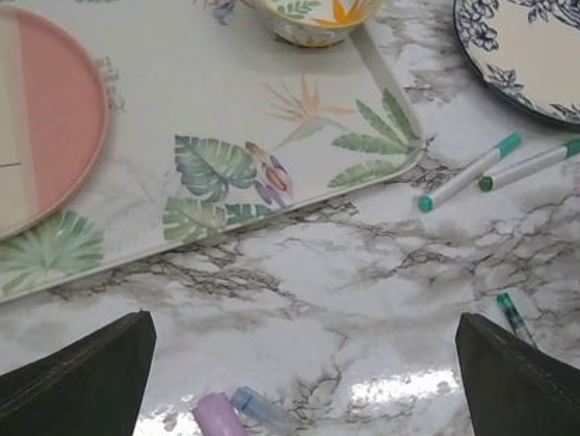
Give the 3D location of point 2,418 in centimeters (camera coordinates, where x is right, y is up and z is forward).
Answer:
(-4.3, -3.0, 8.3)

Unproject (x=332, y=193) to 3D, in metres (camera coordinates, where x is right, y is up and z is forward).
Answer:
(0.033, 0.019, 0.431)

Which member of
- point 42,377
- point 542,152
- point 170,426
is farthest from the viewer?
point 542,152

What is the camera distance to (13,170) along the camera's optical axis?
15.99 inches

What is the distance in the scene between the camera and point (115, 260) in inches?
15.33

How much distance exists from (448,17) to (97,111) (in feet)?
1.136

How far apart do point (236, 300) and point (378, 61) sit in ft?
0.820

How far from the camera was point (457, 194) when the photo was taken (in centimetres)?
45.4

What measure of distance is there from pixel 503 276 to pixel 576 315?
0.214ft

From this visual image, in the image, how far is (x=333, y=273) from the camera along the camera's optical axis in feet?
1.349

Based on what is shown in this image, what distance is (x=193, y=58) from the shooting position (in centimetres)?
47.9

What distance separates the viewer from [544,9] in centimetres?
55.7

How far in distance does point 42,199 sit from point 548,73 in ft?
1.489

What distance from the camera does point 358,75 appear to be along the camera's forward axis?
1.624ft

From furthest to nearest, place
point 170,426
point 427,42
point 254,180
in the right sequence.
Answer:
point 427,42
point 254,180
point 170,426

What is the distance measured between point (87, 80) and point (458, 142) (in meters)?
0.308

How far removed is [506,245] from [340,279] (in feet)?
0.470

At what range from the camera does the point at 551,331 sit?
0.406 meters

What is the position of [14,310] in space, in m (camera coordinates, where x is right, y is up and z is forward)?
(-0.184, -0.062, 0.376)

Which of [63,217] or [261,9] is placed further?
[261,9]

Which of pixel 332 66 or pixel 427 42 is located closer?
pixel 332 66

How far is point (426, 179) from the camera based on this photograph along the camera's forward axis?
18.03 inches

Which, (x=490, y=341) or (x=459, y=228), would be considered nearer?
(x=490, y=341)
